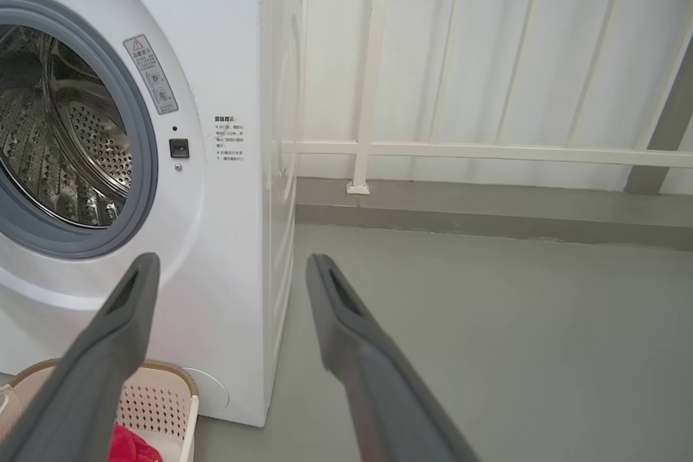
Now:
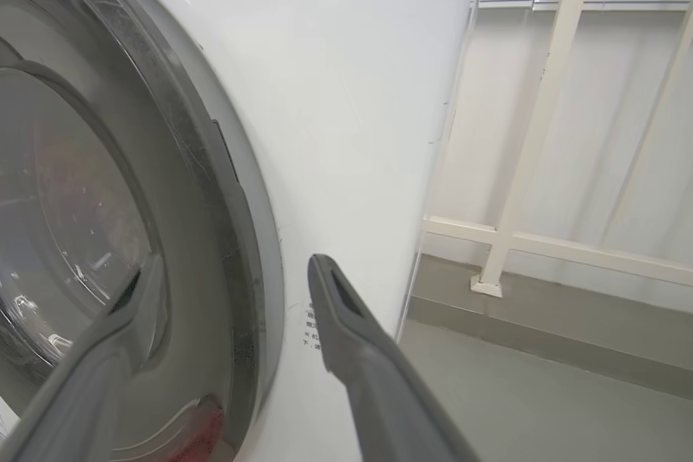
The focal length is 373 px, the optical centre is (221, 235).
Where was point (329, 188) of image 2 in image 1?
[195, 61]
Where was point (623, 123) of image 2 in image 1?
[435, 45]
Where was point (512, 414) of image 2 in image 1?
[381, 268]
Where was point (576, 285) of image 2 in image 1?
[423, 178]
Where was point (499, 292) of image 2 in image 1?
[367, 190]
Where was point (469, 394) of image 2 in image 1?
[351, 262]
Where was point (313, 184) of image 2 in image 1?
[186, 61]
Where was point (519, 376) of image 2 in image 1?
[386, 245]
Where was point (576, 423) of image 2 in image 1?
[424, 265]
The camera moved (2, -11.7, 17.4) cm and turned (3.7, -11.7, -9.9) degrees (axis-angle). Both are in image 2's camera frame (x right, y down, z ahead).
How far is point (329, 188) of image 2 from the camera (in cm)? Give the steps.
In image 1: (195, 61)
Lens distortion: small
With the camera's turn undone = (195, 61) rotated by (-3.7, 11.7, 9.9) degrees = (299, 92)
Shift in y = 92 − 188 = -96 px
Pixels from centre = 92 − 235 = -143 px
Depth = (focal length × move down − pixels from centre × move ahead) ÷ shift = (373 × (-11.7) − (-143) × 17.4) ÷ (-96) = (-4364.1 − (-2488.2)) ÷ (-96) = -1875.9 ÷ (-96) = 19.5 cm
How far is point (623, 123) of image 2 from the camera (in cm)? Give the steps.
In image 1: (435, 45)
Lens distortion: too large to triangulate
Estimated depth ≈ 86.1 cm
